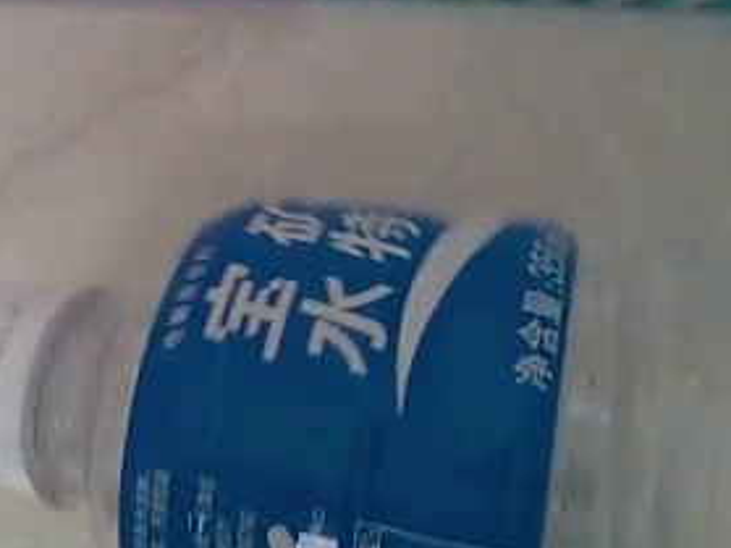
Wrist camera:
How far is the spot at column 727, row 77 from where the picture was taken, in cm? 18.0 cm.
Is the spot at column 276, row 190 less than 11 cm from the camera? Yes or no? No.
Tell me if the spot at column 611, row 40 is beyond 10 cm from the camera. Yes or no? Yes.
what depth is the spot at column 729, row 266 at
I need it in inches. 6.7 in.
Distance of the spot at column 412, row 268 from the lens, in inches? 4.7 in.
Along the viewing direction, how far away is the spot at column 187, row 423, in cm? 11.0 cm.
